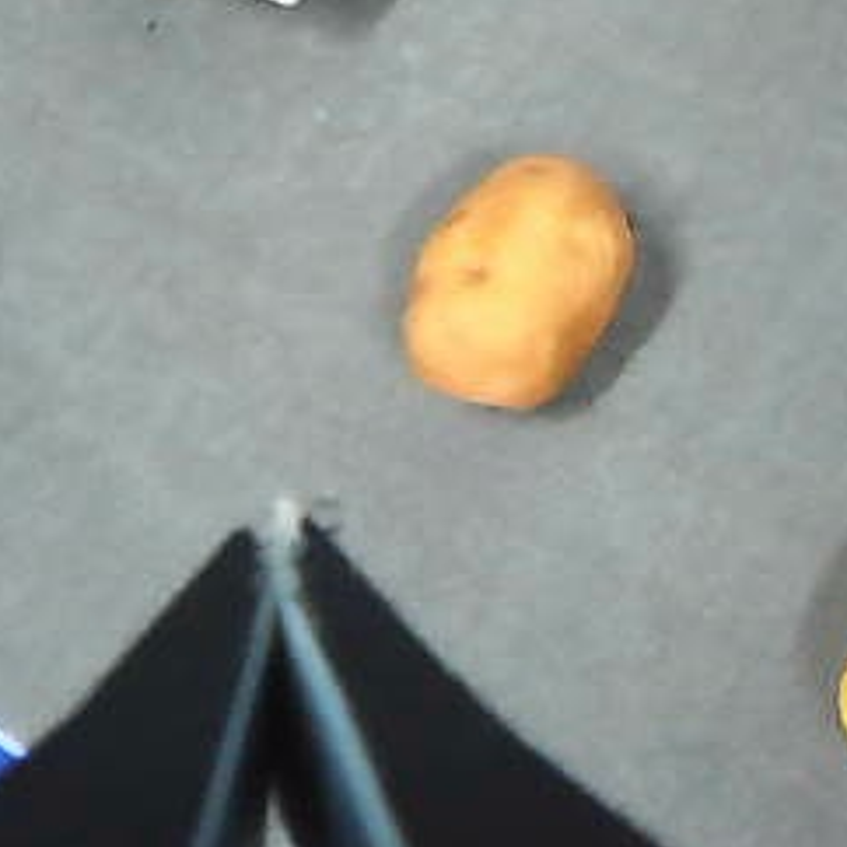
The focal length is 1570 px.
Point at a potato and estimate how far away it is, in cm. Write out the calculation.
Position in the image: (523, 274)
Endpoints: (460, 396), (576, 165)
Span in the image = √((576 - 460)² + (396 - 165)²) = 258 px
Actual span ≈ 8.4 cm
Distance = focal length · actual span / span in the image = 1570 · 8.4 / 258 = 51.1 cm
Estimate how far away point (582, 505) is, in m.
0.495
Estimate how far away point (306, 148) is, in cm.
59.2
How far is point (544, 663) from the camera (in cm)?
47.2
